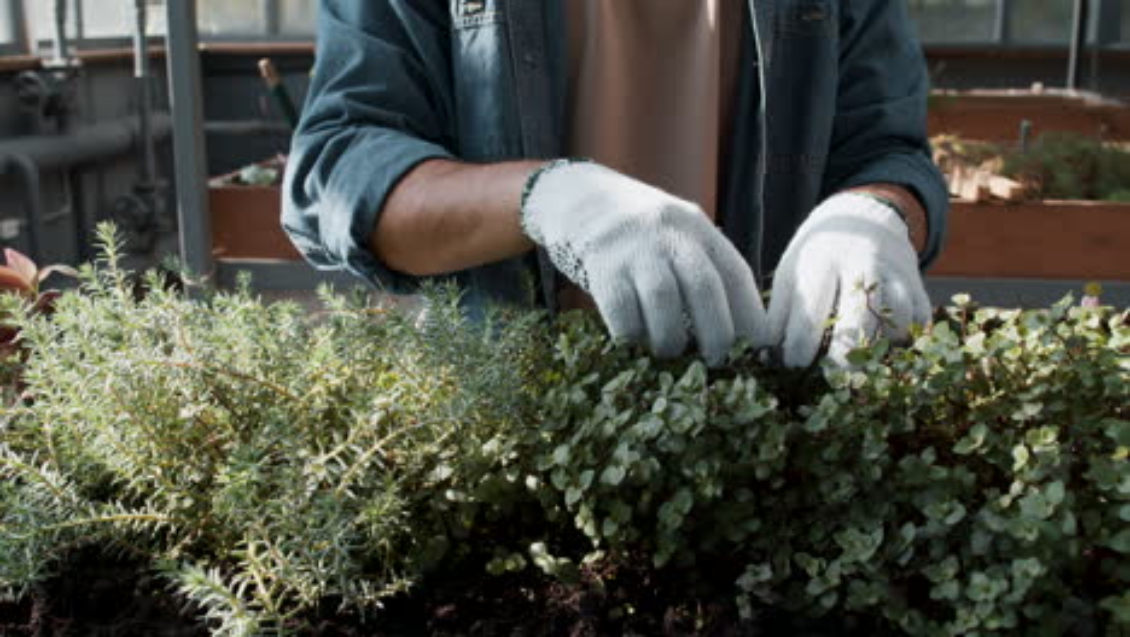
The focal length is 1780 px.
The white knitted glove at <643, 259> has a width of 94 mm.
